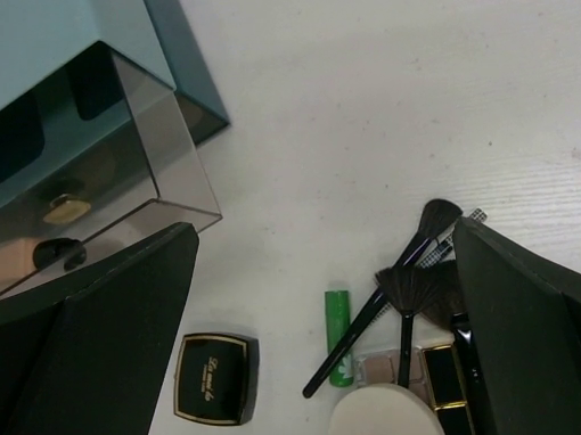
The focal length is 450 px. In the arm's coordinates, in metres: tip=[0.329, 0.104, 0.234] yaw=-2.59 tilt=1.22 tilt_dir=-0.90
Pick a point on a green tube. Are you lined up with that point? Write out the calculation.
Green tube: at (335, 300)
Going straight down, the gripper lands at: (418, 280)
Offset right in the picture ≈ -0.064 m
Offset up in the picture ≈ -0.011 m
Picture right, in the arm's axes = (cos(yaw), sin(yaw)) = (cos(-2.59), sin(-2.59)) = (-0.852, -0.524)
Picture up, in the arm's axes = (-sin(yaw), cos(yaw)) = (0.524, -0.852)
Move = offset right · picture right + offset up · picture up = -0.064 · (-0.852, -0.524) + (-0.011) · (0.524, -0.852) = (0.049, 0.043) m
New position = tip + move = (0.329, 0.104) + (0.049, 0.043) = (0.378, 0.147) m
Length of the move = √(0.049² + 0.043²) = 0.065 m
Lined up (within 0.02 m)? 0.065 ≥ 0.02, so no
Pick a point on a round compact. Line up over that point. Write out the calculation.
Round compact: at (376, 412)
Going straight down, the gripper lands at: (418, 280)
Offset right in the picture ≈ -0.035 m
Offset up in the picture ≈ -0.087 m
Picture right, in the arm's axes = (cos(yaw), sin(yaw)) = (cos(-2.59), sin(-2.59)) = (-0.852, -0.524)
Picture up, in the arm's axes = (-sin(yaw), cos(yaw)) = (0.524, -0.852)
Move = offset right · picture right + offset up · picture up = -0.035 · (-0.852, -0.524) + (-0.087) · (0.524, -0.852) = (-0.016, 0.092) m
New position = tip + move = (0.329, 0.104) + (-0.016, 0.092) = (0.313, 0.196) m
Length of the move = √((-0.016)² + 0.092²) = 0.093 m
Lined up before moving (within 0.02 m)? 0.093 ≥ 0.02, so no
